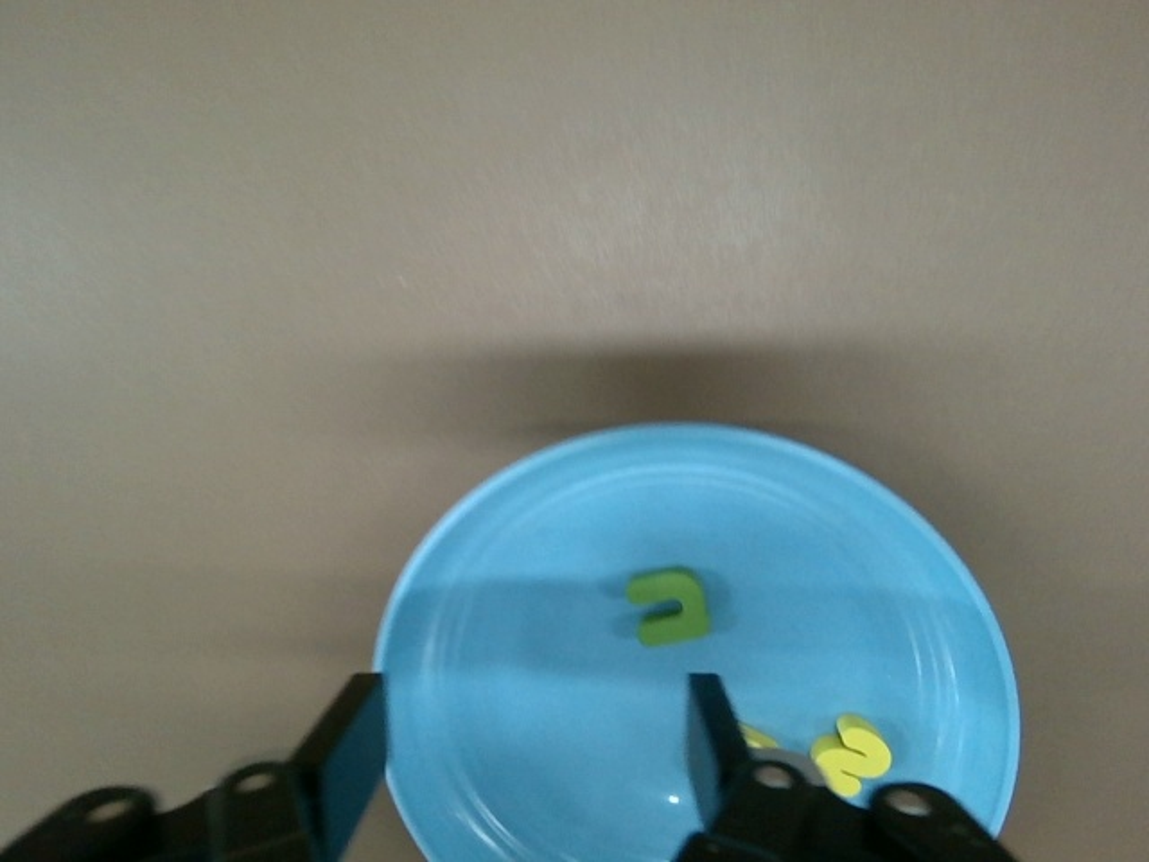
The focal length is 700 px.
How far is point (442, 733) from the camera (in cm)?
23.2
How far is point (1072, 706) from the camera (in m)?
0.221
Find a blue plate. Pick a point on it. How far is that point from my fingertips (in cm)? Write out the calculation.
Where the fingertips would meet: at (536, 702), depth: about 16.4 cm
Blue plate: at (541, 722), depth: about 23.4 cm
Forward = object depth - fingertip depth = 23.4 - 16.4 = 7.0 cm
Right of the fingertips: about -0.3 cm
Down from the fingertips: about 3.4 cm
Straight-line distance = sqrt(forward^2 + right^2 + down^2) = sqrt(7.0^2 + (-0.3)^2 + 3.4^2) = 7.8 cm
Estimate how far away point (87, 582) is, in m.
0.255
